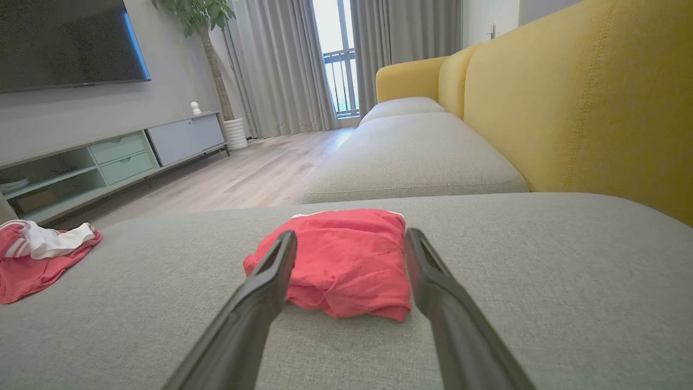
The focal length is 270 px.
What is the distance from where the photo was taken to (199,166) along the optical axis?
9.234ft

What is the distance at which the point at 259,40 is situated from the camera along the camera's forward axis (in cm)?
347.6

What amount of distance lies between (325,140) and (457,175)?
2.684 metres

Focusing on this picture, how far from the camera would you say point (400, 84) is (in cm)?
256.9

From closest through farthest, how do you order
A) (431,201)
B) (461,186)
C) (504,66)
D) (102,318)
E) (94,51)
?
1. (102,318)
2. (431,201)
3. (461,186)
4. (504,66)
5. (94,51)

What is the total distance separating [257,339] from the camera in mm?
72

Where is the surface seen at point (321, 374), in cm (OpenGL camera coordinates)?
(-2.0, -12.1, -20.4)

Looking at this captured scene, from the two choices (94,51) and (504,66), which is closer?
(504,66)

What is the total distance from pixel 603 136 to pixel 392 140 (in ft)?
1.904

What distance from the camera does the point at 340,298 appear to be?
0.221m

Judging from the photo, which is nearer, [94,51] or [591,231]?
[591,231]

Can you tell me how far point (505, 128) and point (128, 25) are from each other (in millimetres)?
3109

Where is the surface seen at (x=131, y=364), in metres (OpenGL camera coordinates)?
(-0.197, -0.135, -0.235)

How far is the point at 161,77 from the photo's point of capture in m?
2.628

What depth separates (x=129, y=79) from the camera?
222.7cm

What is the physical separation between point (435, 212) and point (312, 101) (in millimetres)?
3708

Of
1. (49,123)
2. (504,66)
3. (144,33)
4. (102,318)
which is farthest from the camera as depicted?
(144,33)

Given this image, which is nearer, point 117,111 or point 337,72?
point 117,111

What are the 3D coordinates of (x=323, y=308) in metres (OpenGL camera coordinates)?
(-0.021, -0.081, -0.235)

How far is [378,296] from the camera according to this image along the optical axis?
0.223 metres

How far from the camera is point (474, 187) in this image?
59.9 centimetres

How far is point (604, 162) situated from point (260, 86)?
405.4cm

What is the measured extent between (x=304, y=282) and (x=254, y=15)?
424.8 cm
